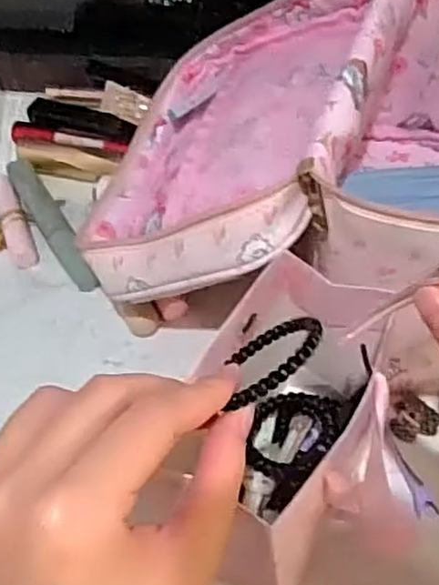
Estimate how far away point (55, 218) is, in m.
0.460
